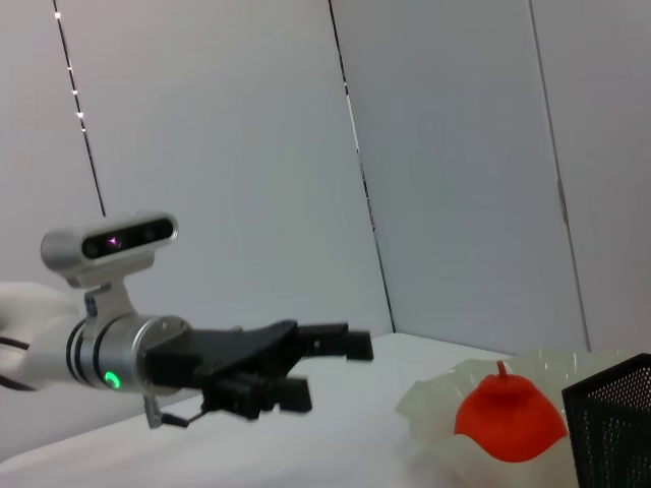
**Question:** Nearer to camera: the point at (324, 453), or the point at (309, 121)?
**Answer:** point at (324, 453)

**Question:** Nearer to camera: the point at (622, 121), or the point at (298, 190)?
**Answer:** point at (622, 121)

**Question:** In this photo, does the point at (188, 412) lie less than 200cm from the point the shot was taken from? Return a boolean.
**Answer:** True

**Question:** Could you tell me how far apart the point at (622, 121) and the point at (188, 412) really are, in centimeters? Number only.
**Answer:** 62.7

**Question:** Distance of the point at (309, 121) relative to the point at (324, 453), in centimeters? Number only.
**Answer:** 56.1

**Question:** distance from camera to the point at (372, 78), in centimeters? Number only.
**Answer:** 94.9

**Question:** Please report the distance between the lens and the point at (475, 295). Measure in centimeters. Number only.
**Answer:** 83.3

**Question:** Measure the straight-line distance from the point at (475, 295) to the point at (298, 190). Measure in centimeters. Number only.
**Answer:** 32.9

